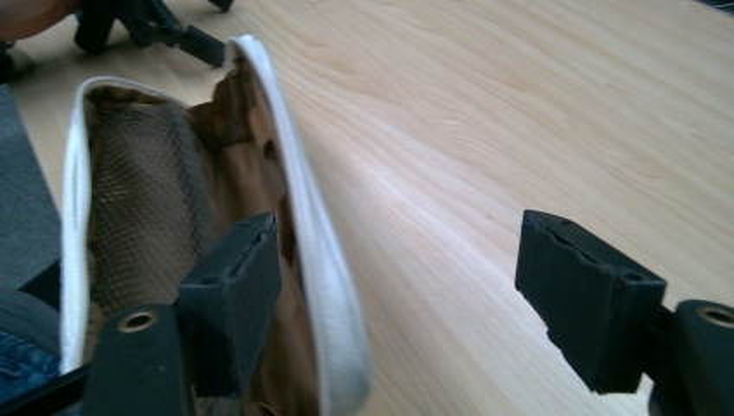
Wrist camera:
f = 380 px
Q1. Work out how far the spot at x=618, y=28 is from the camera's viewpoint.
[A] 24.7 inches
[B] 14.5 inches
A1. B

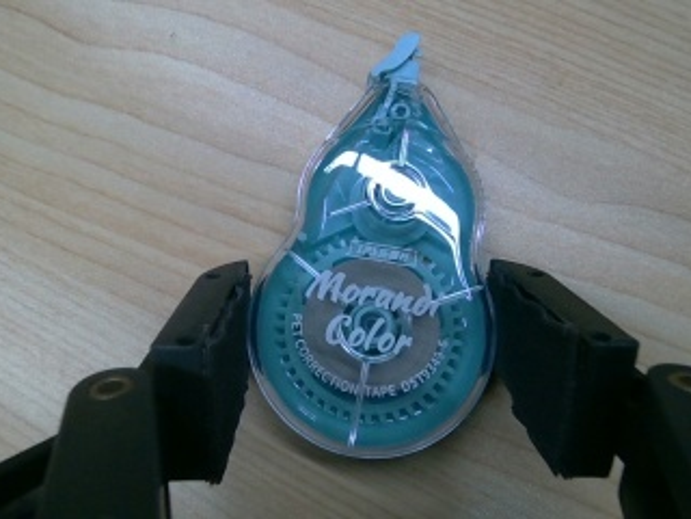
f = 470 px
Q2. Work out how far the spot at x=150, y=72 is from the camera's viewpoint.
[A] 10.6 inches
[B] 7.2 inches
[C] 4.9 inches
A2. C

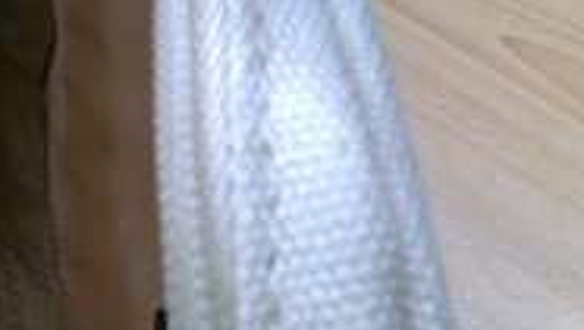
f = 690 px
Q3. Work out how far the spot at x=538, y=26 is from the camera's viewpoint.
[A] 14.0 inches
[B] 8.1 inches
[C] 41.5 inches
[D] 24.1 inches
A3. B

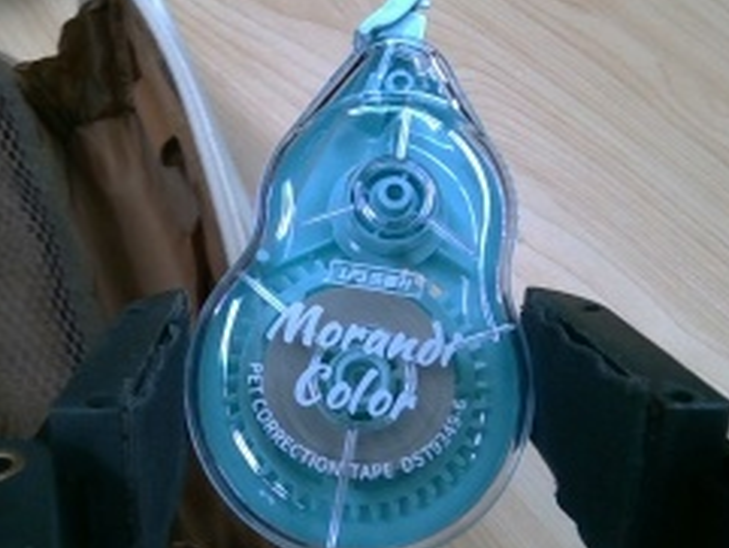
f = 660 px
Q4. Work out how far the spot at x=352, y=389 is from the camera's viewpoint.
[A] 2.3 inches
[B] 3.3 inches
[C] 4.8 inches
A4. B

